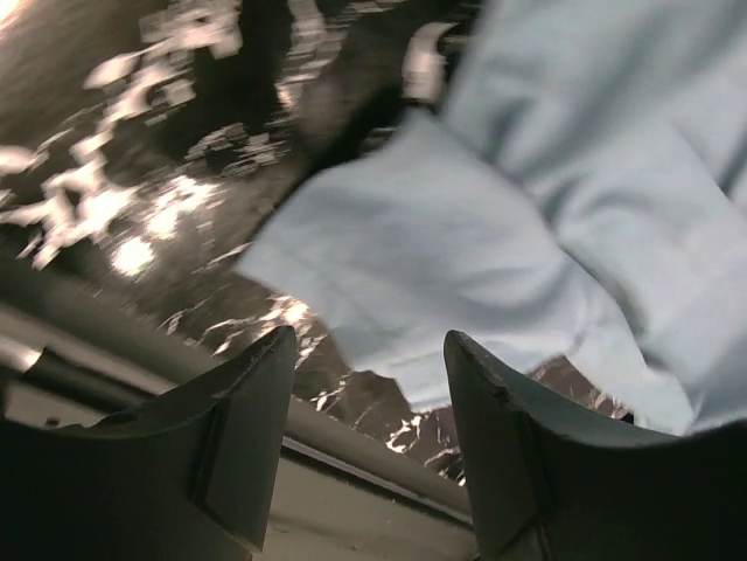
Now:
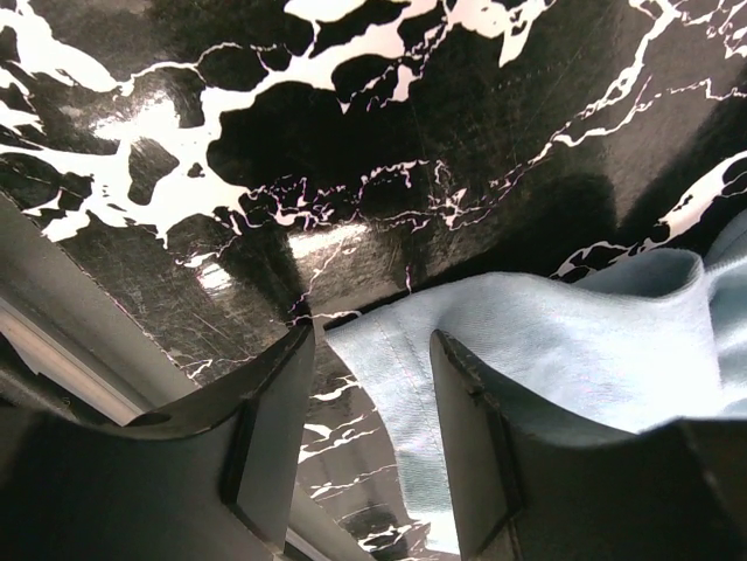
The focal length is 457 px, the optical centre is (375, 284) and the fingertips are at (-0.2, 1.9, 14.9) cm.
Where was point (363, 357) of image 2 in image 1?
[269, 273]
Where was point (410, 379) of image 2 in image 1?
[307, 275]
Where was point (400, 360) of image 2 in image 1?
[294, 266]
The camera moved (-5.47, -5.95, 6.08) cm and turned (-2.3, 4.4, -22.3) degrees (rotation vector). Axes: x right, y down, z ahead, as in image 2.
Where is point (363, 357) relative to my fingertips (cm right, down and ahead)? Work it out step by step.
Match in image 1: (269, 273)
Lens distortion: small
Corrected for the turn = (269, 273) rotated by (2.3, -4.4, 22.3) degrees = (248, 207)
Disparity in y = 207 - 357 = -150 px
Pixels from centre = 207 - 284 = -77 px
Depth = (focal length * move down - pixels from centre * move ahead) / disparity = (457 * (-5.95) - (-77) * 6.08) / (-150) = (-2719.15 - (-468.16)) / (-150) = -2250.99 / (-150) = 15.0 cm
Right of the camera = (x - centre x) * depth / focal length = (363 - 375) * 15.0 / 457 = -0.4 cm
Down from the camera = (y - centre y) * depth / focal length = (357 - 284) * 15.0 / 457 = 2.4 cm
From the fingertips = (right, down, depth) - fingertips = (-0.4, 2.4, 15.0) - (-0.2, 1.9, 14.9) = (-0.2, 0.5, 0.1) cm
Between the fingers? yes
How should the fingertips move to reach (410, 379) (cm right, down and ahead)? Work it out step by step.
Match in image 1: (307, 275)
Lens distortion: small
Corrected for the turn = (307, 275) rotated by (2.3, -4.4, 22.3) degrees = (284, 224)
Disparity in y = 224 - 379 = -155 px
Pixels from centre = 224 - 284 = -60 px
Depth = (focal length * move down - pixels from centre * move ahead) / disparity = (457 * (-5.95) - (-60) * 6.08) / (-155) = (-2719.15 - (-364.8)) / (-155) = -2354.35 / (-155) = 15.2 cm
Right of the camera = (x - centre x) * depth / focal length = (410 - 375) * 15.2 / 457 = 1.2 cm
Down from the camera = (y - centre y) * depth / focal length = (379 - 284) * 15.2 / 457 = 3.2 cm
From the fingertips = (right, down, depth) - fingertips = (1.2, 3.2, 15.2) - (-0.2, 1.9, 14.9) = (1.4, 1.3, 0.3) cm
Between the fingers? yes
